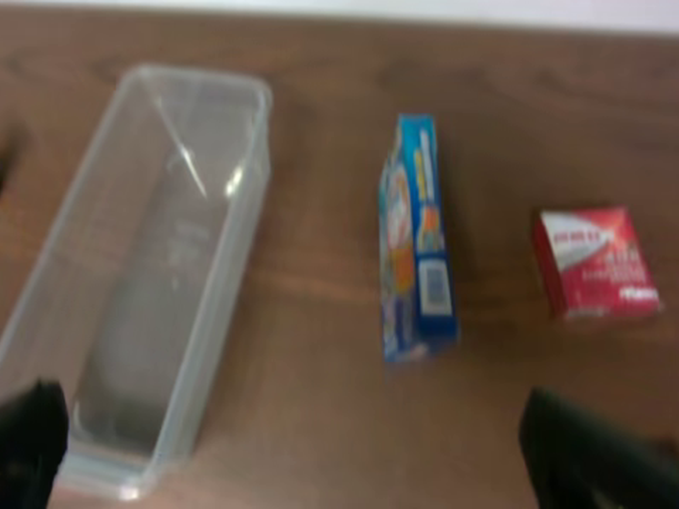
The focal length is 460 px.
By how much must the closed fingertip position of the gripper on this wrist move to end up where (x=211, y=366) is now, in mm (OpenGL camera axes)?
(-92, -55, -262)

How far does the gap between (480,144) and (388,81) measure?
121 millimetres

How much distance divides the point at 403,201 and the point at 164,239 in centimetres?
22.7

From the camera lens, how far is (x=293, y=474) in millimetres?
349

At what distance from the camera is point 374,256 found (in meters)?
0.422

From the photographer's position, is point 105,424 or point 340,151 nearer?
point 105,424

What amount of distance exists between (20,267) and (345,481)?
1.150 feet

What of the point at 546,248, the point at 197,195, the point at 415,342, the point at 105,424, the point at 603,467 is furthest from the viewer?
the point at 197,195

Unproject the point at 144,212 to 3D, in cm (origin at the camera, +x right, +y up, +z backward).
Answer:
(-19.0, 4.1, -43.1)

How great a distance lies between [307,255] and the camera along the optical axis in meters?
0.421

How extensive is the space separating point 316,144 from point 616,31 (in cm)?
36.1

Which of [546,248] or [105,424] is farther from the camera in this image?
[546,248]

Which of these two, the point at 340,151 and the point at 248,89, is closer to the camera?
the point at 248,89

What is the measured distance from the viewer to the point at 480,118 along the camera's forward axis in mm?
486

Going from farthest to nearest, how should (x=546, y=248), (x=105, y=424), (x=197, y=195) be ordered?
(x=197, y=195) → (x=546, y=248) → (x=105, y=424)

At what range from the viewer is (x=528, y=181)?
1.500 feet

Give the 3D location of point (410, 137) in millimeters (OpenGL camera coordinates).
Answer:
(52, 87, -348)

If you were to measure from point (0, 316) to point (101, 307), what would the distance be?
0.095 m

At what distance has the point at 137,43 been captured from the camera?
0.519m

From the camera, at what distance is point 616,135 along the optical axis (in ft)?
1.579

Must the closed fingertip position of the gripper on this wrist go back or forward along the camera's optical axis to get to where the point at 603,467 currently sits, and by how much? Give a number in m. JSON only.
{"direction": "back", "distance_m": 0.019}

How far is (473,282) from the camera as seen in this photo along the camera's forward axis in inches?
16.34

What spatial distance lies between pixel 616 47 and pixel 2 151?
67.5cm

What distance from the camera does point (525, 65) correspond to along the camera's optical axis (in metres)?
0.514

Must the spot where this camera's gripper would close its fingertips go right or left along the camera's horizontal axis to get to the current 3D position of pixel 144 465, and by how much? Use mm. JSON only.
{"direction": "left", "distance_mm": 142}

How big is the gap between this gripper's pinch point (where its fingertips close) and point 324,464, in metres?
0.288

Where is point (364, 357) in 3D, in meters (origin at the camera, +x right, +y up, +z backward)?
(0.020, -0.085, -0.386)
